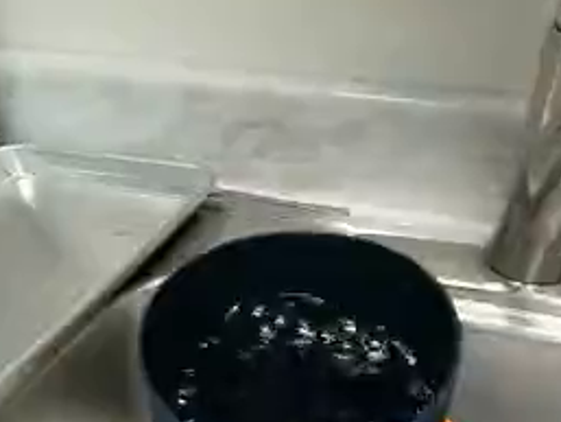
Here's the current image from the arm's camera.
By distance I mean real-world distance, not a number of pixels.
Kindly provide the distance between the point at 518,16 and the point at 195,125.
About 0.265 m.
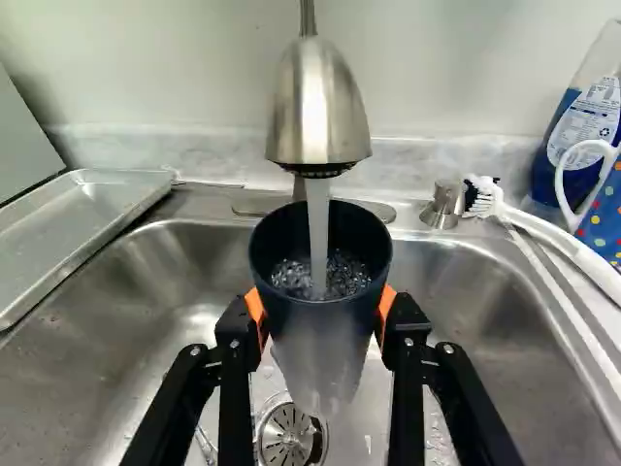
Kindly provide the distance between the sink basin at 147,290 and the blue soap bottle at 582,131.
About 0.633 m.
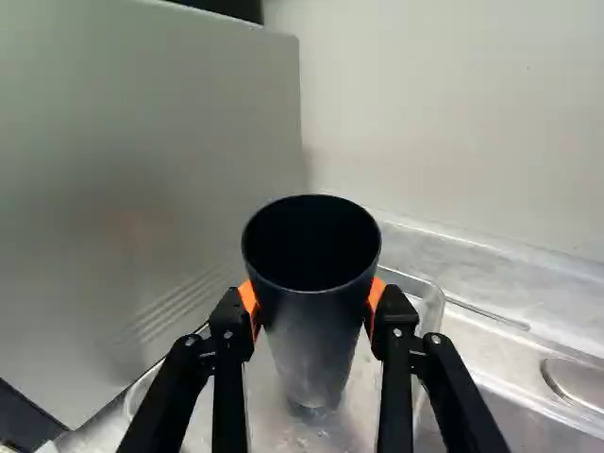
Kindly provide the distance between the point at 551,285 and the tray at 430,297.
About 0.140 m.
